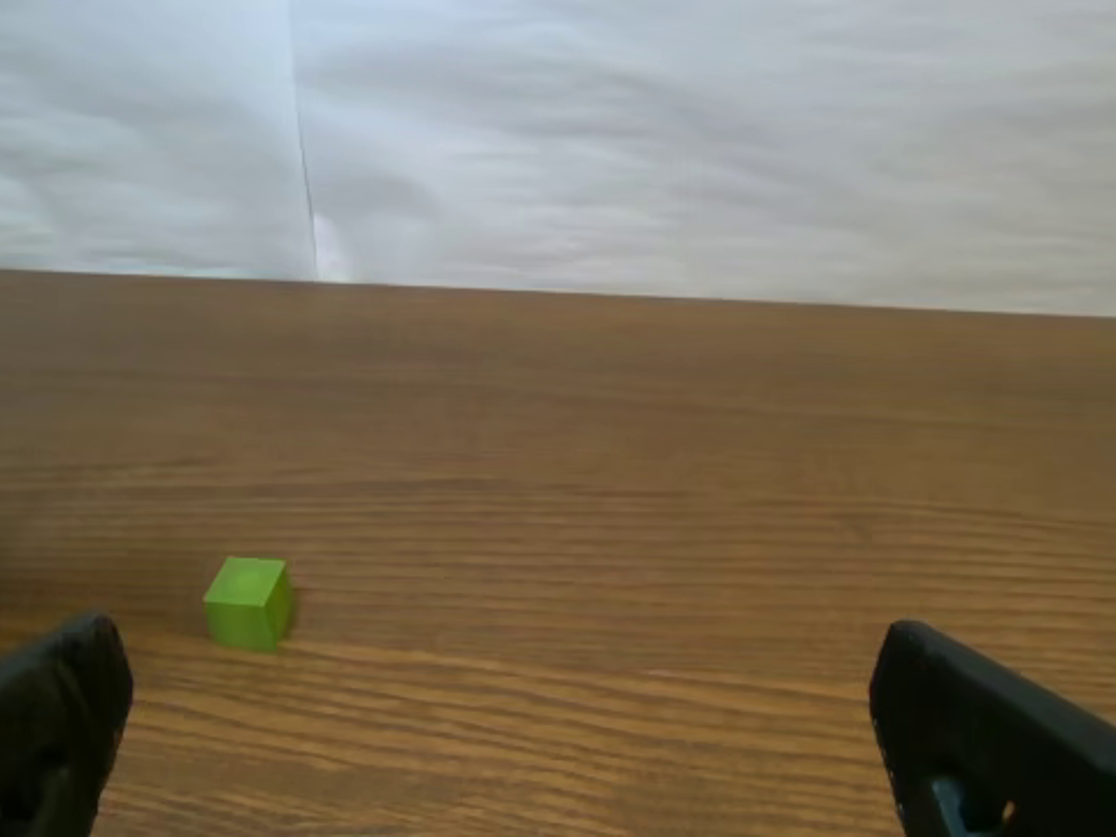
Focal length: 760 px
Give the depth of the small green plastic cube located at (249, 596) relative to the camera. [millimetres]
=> about 308 mm
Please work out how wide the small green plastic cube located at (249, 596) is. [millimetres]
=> about 34 mm
